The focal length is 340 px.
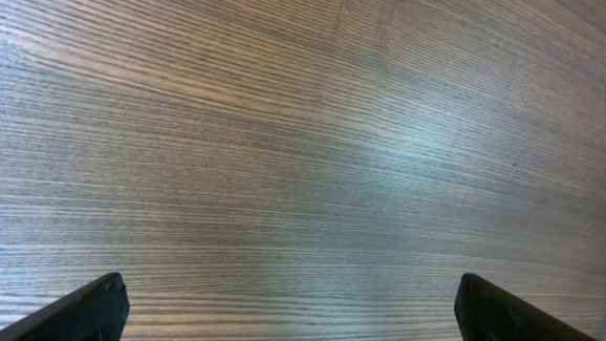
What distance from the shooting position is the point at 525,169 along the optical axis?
325 mm

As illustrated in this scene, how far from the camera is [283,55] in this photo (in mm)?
207

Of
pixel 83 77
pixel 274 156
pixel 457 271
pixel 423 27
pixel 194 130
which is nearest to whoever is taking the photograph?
pixel 83 77

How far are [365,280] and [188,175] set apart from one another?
0.540ft

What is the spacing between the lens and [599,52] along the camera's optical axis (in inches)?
12.90

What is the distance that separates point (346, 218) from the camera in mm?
254

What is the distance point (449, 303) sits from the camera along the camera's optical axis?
12.84 inches

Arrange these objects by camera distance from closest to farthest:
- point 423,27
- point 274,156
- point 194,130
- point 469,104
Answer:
point 194,130 → point 274,156 → point 423,27 → point 469,104

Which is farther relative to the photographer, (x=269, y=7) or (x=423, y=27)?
(x=423, y=27)

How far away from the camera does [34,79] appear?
0.160m

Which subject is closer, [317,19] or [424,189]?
[317,19]

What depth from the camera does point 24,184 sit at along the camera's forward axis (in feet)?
0.551

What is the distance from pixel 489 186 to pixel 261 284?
21.9 cm

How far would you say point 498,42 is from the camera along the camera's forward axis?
27.4 centimetres

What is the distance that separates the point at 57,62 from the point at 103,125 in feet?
0.117

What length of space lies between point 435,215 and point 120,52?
10.15 inches

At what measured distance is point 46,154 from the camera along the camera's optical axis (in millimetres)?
169

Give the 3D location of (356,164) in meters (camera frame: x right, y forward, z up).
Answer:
(0.039, 0.246, 0.005)

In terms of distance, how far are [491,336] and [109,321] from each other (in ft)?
0.309

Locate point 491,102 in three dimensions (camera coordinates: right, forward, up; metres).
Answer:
(0.157, 0.286, 0.057)

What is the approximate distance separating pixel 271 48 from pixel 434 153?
15.5 cm

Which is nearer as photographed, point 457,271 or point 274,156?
point 274,156

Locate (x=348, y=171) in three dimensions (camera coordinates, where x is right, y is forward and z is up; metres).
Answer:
(0.032, 0.245, -0.001)
